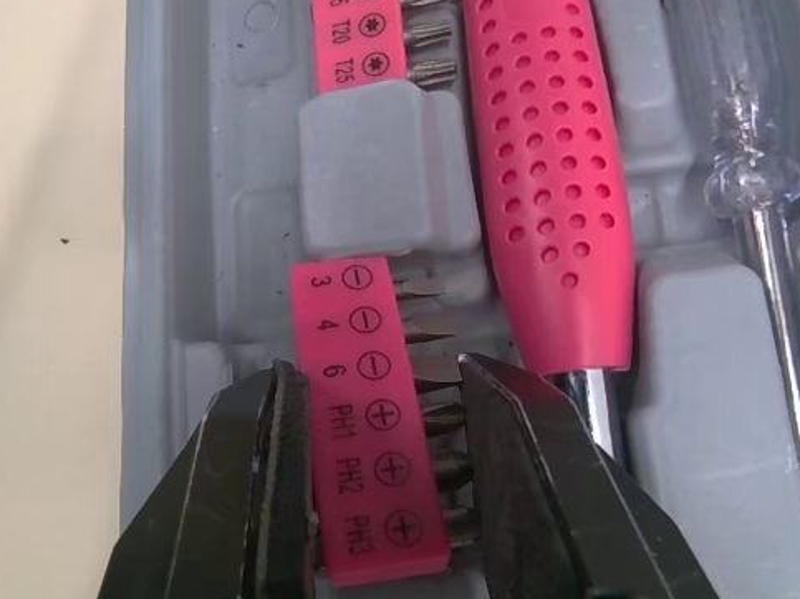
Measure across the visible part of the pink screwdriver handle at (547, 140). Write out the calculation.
Physical span ≈ 2.1 cm
Edge pixels: (477, 149), (617, 133)
Span in the image = sqrt((617 - 477)^2 + (149 - 133)^2) = 141 px
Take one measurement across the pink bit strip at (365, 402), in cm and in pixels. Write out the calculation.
Physical span ≈ 4.6 cm
Edge pixels: (343, 258), (392, 579)
Span in the image = sqrt((392 - 343)^2 + (579 - 258)^2) = 325 px
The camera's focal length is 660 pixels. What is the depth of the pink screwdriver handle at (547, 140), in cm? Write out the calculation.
Depth = focal length * physical span / span in the image = 660 * 2.1 / 141 = 9.8 cm
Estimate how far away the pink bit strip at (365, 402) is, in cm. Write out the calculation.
Depth = focal length * physical span / span in the image = 660 * 4.6 / 325 = 9.3 cm
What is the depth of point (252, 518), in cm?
6.3
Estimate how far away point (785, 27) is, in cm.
10.0
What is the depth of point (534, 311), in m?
0.099
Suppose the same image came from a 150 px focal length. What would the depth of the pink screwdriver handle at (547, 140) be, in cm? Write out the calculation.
Depth = focal length * physical span / span in the image = 150 * 2.1 / 141 = 2.2 cm
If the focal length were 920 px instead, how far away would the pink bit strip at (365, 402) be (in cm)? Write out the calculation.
Depth = focal length * physical span / span in the image = 920 * 4.6 / 325 = 13.0 cm
